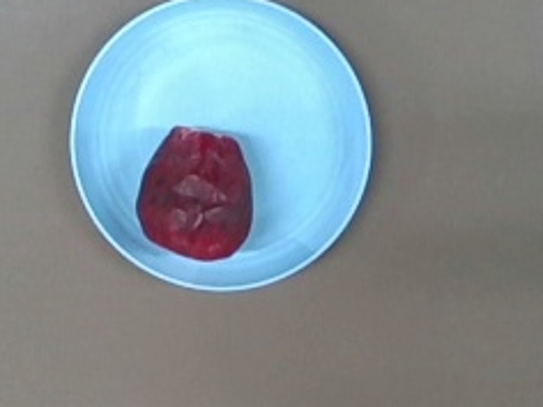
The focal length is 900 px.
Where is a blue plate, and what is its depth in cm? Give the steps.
Location: (231, 65)
Edges: (115, 36), (327, 247)
Apparent size = √((327 - 115)² + (247 - 36)²) = 299 px
Physical size ≈ 19.8 cm
Depth = focal length × physical size / apparent size = 900 × 19.8 / 299 = 59.6 cm
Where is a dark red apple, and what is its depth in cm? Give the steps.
Location: (196, 203)
Edges: (183, 253), (213, 135)
Apparent size = √((213 - 183)² + (253 - 135)²) = 122 px
Physical size ≈ 7.7 cm
Depth = focal length × physical size / apparent size = 900 × 7.7 / 122 = 56.8 cm
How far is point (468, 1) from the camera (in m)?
0.59
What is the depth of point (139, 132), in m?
0.61
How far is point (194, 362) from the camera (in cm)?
64.5
